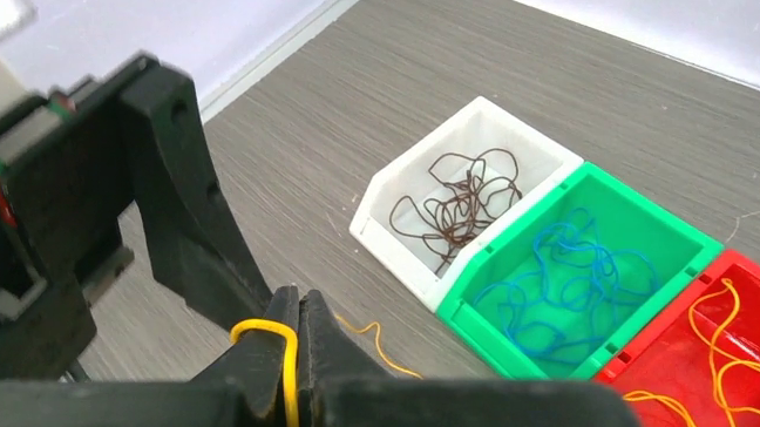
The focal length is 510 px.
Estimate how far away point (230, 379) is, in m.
0.08
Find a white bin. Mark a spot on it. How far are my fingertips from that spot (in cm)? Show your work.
Where the fingertips would meet: at (296, 300), depth ≈ 14.9 cm
White bin: at (483, 127), depth ≈ 50.5 cm
Ahead = object depth - fingertip depth = 50.5 - 14.9 = 35.6 cm
Right of the fingertips ≈ 17.9 cm
Down from the fingertips ≈ -12.9 cm
Distance = sqrt(ahead^2 + right^2 + down^2) = sqrt(35.6^2 + 17.9^2 + (-12.9)^2) = 41.9 cm
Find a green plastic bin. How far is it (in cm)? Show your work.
Position in the image: (639, 226)
Opposite edges: (488, 361), (652, 202)
Size in the image = sqrt((652 - 488)^2 + (361 - 202)^2) = 228 px
Actual size ≈ 18.3 cm
Depth = focal length * actual size / size in the image = 510 * 18.3 / 228 = 40.9 cm
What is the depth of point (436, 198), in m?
0.53
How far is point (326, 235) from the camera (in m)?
0.55
